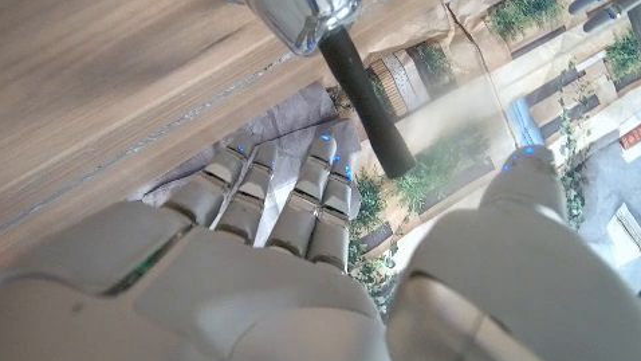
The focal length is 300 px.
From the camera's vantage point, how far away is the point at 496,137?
685 mm

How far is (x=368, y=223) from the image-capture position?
608 mm

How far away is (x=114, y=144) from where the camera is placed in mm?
255

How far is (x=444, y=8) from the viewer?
2.181 ft

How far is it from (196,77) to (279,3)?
127 millimetres

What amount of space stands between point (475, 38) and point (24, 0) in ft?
2.531

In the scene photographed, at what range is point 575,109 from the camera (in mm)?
756

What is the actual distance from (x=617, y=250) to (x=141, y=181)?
3.413 ft

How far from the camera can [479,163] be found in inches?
26.84

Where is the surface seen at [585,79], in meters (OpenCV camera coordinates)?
(0.640, -0.227, 0.768)

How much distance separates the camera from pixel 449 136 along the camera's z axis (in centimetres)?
66.7

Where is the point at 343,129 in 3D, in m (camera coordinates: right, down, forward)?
(0.045, -0.095, 0.604)

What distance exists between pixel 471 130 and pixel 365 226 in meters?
0.311

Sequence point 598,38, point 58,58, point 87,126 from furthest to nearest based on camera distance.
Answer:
point 598,38 > point 87,126 > point 58,58

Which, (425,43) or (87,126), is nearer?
(87,126)

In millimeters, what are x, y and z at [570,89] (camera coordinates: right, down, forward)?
(595, -203, 754)

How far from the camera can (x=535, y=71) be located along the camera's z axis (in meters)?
0.724

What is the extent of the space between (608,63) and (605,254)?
431 millimetres

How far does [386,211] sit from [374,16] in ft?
1.117

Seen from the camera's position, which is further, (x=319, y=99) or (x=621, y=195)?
(x=621, y=195)

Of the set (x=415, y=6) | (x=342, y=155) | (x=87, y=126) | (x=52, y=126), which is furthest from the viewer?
(x=342, y=155)

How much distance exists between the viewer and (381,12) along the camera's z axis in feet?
1.377

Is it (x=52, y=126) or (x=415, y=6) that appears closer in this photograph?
(x=52, y=126)
